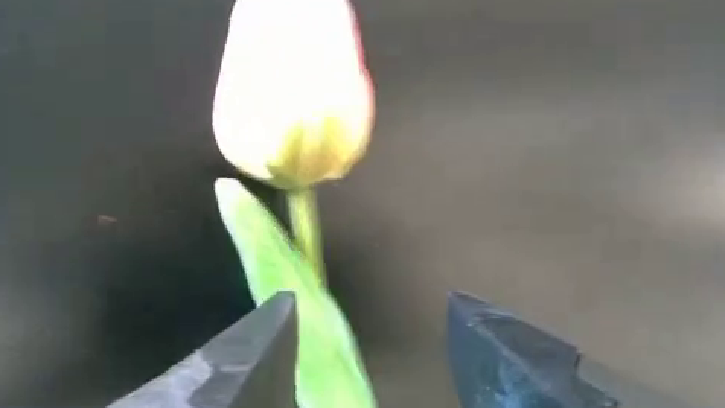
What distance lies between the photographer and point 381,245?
148 mm

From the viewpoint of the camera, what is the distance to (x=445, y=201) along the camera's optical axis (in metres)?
0.154

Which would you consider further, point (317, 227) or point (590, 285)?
point (590, 285)

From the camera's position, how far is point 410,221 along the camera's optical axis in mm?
151

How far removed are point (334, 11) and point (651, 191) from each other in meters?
0.128

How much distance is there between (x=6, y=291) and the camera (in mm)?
117

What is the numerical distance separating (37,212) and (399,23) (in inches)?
4.44

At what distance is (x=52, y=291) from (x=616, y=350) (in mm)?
179

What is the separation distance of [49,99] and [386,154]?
0.300ft

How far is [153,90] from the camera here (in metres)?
0.128

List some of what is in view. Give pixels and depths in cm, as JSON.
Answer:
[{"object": "pale tulip", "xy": [293, 76], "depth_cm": 11.6}]

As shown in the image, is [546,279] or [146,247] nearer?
[146,247]

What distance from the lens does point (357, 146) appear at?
125 millimetres

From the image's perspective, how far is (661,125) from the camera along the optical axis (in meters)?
0.180

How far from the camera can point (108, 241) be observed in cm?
12.4

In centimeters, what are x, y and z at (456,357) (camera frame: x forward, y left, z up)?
(9.8, -1.8, -3.0)

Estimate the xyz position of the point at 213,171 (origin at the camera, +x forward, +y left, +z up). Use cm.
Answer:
(13.3, 4.1, 0.9)

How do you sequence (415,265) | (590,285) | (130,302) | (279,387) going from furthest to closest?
(590,285) → (415,265) → (130,302) → (279,387)
